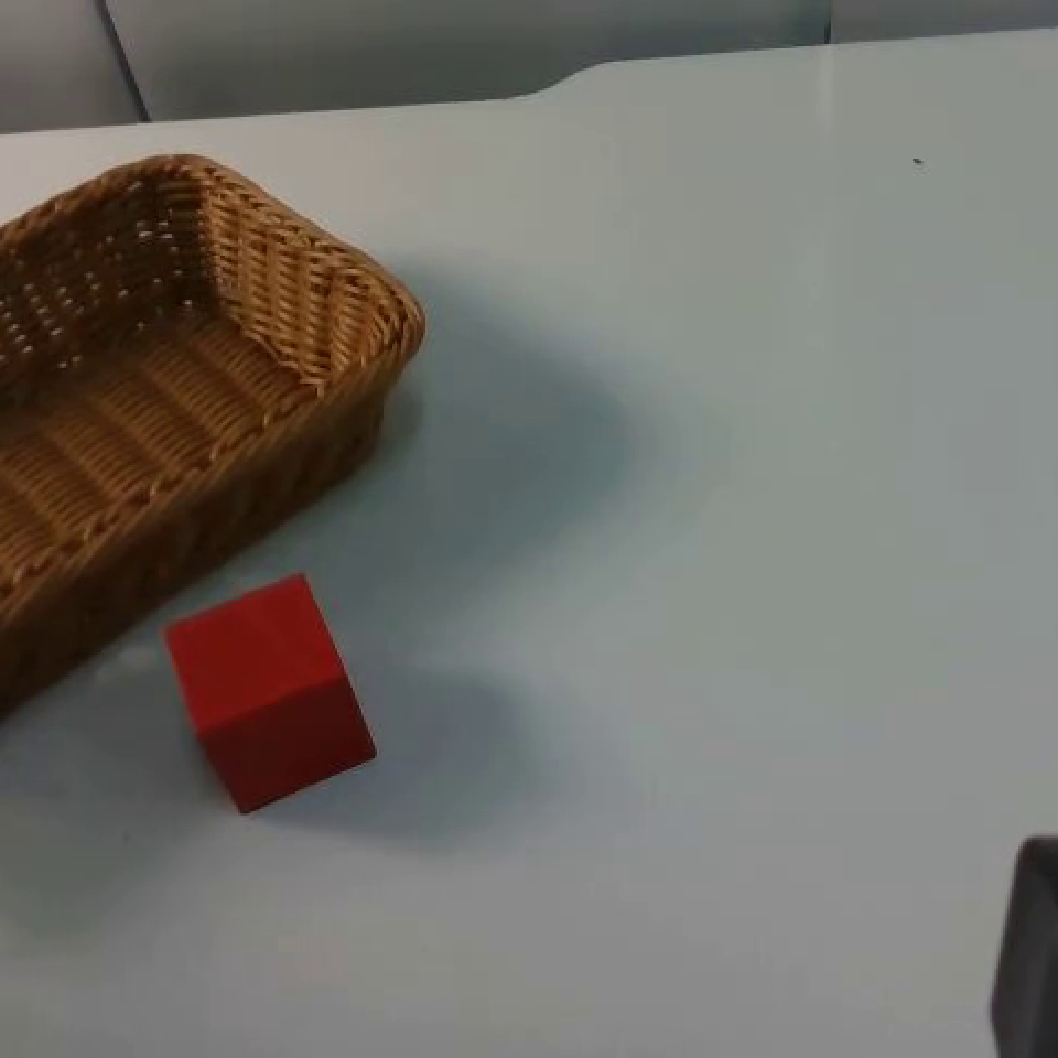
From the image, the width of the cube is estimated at 49 mm.
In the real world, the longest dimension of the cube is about 68 mm.
